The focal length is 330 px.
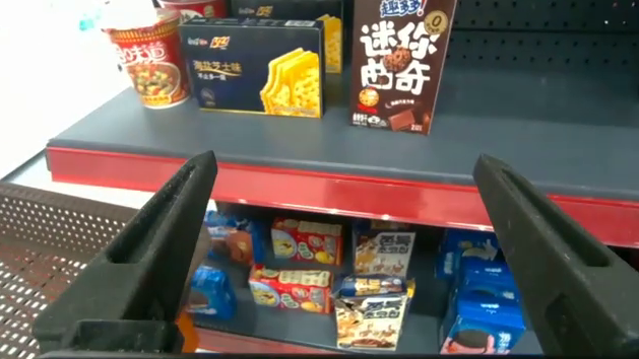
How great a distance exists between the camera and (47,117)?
64.04 inches

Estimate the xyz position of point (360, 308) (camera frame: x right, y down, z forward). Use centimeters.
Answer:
(5.9, 18.8, 49.1)

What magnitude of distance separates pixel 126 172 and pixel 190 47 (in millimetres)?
150

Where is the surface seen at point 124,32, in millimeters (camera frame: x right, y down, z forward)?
(-205, -154, 353)

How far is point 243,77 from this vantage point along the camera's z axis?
1.223ft

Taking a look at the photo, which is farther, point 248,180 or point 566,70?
point 566,70

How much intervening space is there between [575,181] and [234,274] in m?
0.570

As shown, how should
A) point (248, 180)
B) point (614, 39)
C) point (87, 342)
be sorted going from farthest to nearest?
1. point (614, 39)
2. point (248, 180)
3. point (87, 342)

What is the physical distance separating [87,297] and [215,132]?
31.9 cm

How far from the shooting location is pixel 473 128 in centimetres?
38.1

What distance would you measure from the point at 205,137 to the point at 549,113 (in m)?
0.405

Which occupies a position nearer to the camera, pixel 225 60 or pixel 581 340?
pixel 581 340

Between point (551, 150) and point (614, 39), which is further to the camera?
point (614, 39)

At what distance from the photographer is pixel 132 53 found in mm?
368

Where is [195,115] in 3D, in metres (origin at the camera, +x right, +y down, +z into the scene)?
(-0.147, -0.077, 0.399)

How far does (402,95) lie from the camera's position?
343mm

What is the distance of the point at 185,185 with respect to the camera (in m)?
0.103

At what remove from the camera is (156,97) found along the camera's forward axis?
16.00 inches

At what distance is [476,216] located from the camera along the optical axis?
0.306m

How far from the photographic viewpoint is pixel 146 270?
2.98 inches

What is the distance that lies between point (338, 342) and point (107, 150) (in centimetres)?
43.8

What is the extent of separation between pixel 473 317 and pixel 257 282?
0.350 m

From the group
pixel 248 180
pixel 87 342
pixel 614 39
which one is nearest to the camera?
pixel 87 342
